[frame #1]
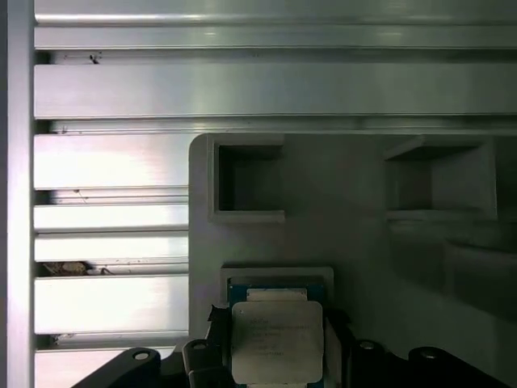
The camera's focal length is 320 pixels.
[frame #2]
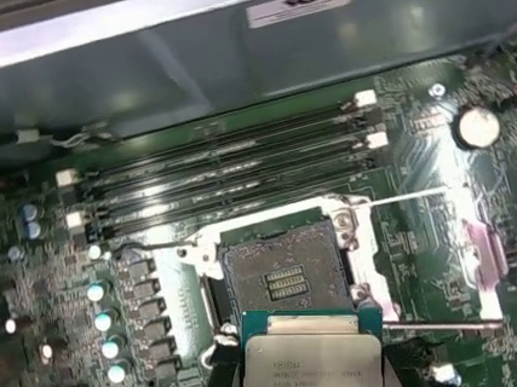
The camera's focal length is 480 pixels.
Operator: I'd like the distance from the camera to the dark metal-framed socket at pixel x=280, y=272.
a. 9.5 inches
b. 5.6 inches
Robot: a
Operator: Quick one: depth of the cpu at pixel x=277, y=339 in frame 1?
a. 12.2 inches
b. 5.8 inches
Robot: b
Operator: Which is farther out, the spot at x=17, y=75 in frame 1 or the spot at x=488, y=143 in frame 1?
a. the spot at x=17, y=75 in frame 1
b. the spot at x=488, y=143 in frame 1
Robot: a
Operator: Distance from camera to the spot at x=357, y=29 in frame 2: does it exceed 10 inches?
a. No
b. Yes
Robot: a
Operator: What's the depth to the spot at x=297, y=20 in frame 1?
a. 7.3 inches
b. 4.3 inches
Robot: a
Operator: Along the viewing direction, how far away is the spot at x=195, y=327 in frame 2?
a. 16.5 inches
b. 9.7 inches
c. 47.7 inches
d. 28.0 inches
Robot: b
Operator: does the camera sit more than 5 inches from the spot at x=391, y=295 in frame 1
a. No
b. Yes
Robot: b
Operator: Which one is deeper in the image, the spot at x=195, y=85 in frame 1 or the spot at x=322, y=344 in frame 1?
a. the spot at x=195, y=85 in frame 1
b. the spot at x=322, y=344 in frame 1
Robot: a
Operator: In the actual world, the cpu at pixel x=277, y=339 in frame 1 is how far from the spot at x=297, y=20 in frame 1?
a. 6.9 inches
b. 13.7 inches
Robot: a
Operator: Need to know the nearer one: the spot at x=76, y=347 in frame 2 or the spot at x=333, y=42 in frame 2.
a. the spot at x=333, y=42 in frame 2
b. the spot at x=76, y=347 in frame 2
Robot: a
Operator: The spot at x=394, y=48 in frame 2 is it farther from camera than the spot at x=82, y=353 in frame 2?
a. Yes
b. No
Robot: b
